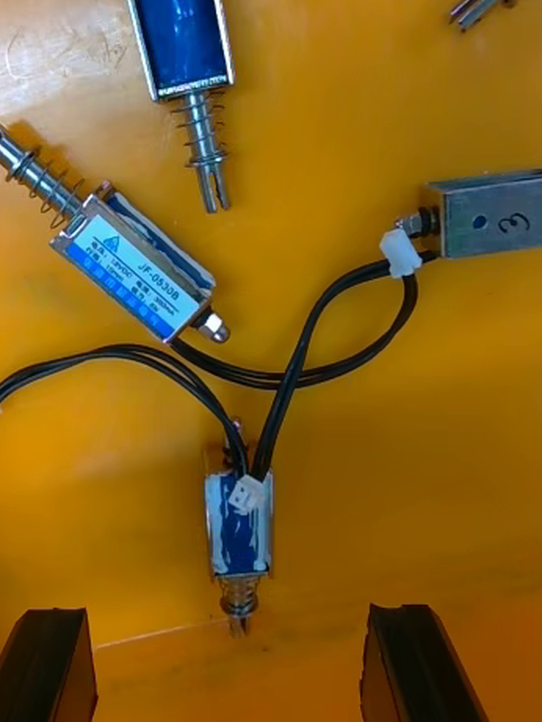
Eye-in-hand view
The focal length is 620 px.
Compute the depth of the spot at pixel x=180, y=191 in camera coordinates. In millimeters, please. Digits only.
125
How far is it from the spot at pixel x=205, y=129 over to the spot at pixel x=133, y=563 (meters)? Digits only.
0.109
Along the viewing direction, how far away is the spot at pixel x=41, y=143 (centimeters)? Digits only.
11.9
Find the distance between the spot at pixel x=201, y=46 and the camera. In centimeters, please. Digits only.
10.2
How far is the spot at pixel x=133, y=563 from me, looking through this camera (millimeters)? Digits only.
160
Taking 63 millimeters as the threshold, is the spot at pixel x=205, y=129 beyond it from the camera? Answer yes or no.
Yes.
